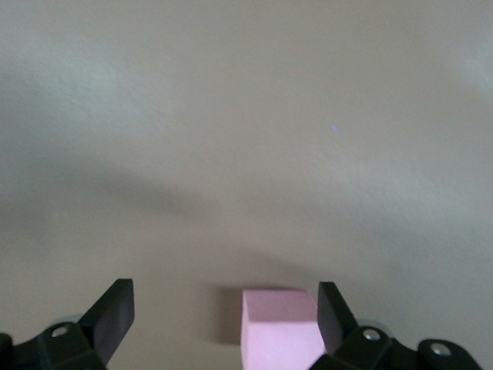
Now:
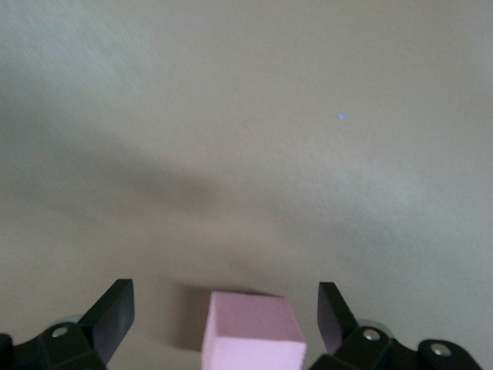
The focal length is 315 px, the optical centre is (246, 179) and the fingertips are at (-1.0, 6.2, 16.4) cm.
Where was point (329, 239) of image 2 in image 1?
[340, 234]
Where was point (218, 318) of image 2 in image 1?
[250, 310]
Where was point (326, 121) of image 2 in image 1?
[321, 133]
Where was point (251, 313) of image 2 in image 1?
[278, 304]
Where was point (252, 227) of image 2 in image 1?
[269, 230]
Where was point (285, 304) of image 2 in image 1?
[307, 295]
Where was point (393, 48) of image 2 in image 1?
[373, 64]
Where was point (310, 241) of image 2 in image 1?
[323, 238]
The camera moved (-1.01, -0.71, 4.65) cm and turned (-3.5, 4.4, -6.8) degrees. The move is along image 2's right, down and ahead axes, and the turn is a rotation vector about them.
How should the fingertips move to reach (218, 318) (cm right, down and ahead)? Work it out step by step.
Same point in image 1: (250, 310)
Lens distortion: small
Corrected for the turn = (250, 310) rotated by (3.5, -4.4, 6.8) degrees = (212, 287)
Shift in y = 287 - 318 = -31 px
Pixels from centre = 287 - 179 = 108 px
Depth = (focal length * move down - pixels from centre * move ahead) / shift = (315 * (-0.71) - 108 * 4.65) / (-31) = (-223.65 - 502.2) / (-31) = -725.85 / (-31) = 23.4 cm
Right of the camera = (x - centre x) * depth / focal length = (218 - 246) * 23.4 / 315 = -2.1 cm
Down from the camera = (y - centre y) * depth / focal length = (318 - 179) * 23.4 / 315 = 10.3 cm
Offset = (right, down, depth) - fingertips = (-2.1, 10.3, 23.4) - (-1.0, 6.2, 16.4) = (-1.1, 4.1, 7.0) cm
Is that point where the fingertips would close? no
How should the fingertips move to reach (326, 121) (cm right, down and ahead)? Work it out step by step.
Same point in image 1: (321, 133)
Lens distortion: small
Corrected for the turn = (321, 133) rotated by (3.5, -4.4, 6.8) degrees = (303, 122)
Shift in x = 303 - 326 = -23 px
Pixels from centre = 303 - 246 = 57 px
Depth = (focal length * move right - pixels from centre * move ahead) / shift = (315 * (-1.01) - 57 * 4.65) / (-23) = (-318.15 - 265.05) / (-23) = -583.2 / (-23) = 25.4 cm
Right of the camera = (x - centre x) * depth / focal length = (326 - 246) * 25.4 / 315 = 6.5 cm
Down from the camera = (y - centre y) * depth / focal length = (121 - 179) * 25.4 / 315 = -4.7 cm
Offset = (right, down, depth) - fingertips = (6.5, -4.7, 25.4) - (-1.0, 6.2, 16.4) = (7.5, -10.9, 9.0) cm
Is that point where the fingertips would close? no
